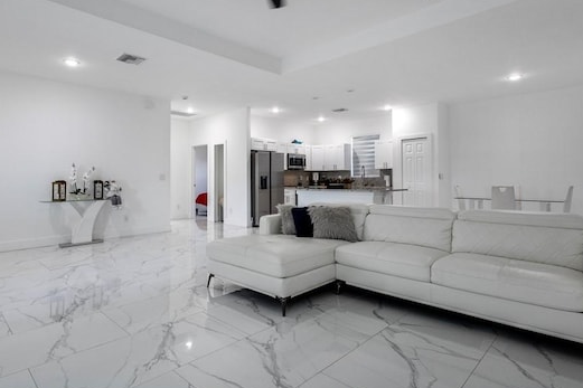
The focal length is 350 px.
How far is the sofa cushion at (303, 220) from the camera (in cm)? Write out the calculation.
Opposite edges: (299, 206), (305, 237)
True span: about 33.4 cm
Span in pixels = sqrt((305 - 299)^2 + (237 - 206)^2) = 32 px
Depth = focal length * true span / span in pixels = 350 * 33.4 / 32 = 365.3 cm
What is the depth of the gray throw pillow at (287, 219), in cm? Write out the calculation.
Opposite edges: (286, 204), (287, 235)
True span: about 34.3 cm
Span in pixels = sqrt((287 - 286)^2 + (235 - 204)^2) = 31 px
Depth = focal length * true span / span in pixels = 350 * 34.3 / 31 = 387.3 cm
